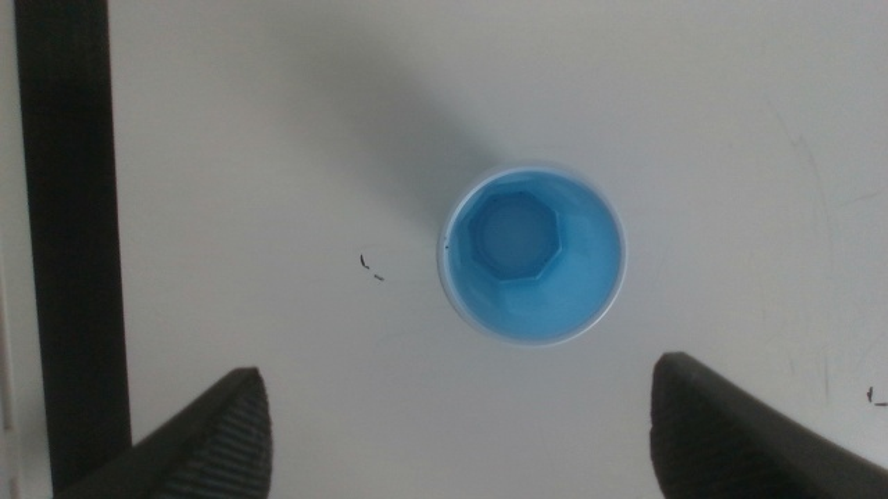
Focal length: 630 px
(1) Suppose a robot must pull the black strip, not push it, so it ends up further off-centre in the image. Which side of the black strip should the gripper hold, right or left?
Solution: Left
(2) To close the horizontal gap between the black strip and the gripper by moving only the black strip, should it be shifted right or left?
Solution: Right
